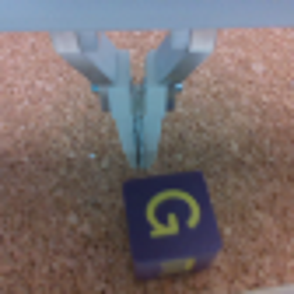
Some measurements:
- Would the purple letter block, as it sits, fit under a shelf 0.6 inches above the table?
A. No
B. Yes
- A.
